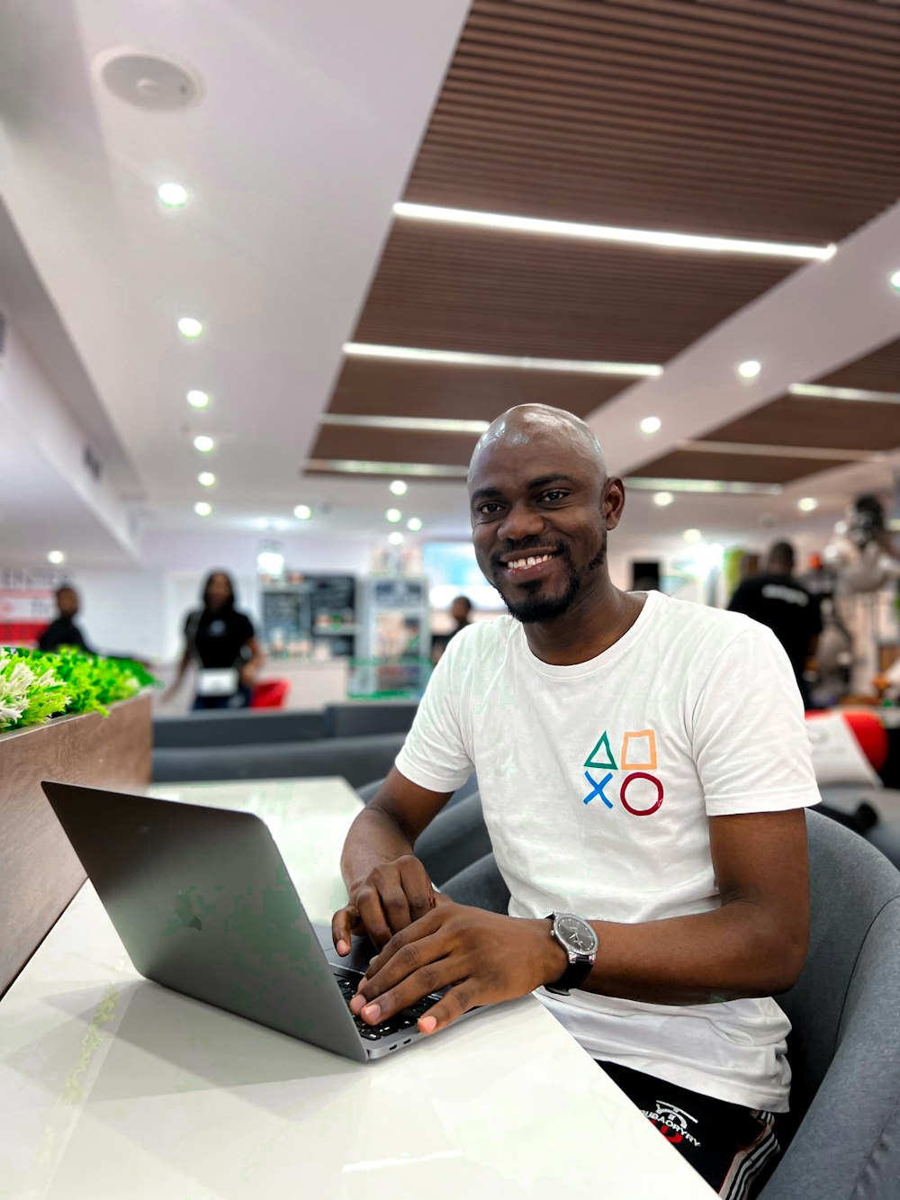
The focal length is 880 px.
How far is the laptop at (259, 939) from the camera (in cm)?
80.6
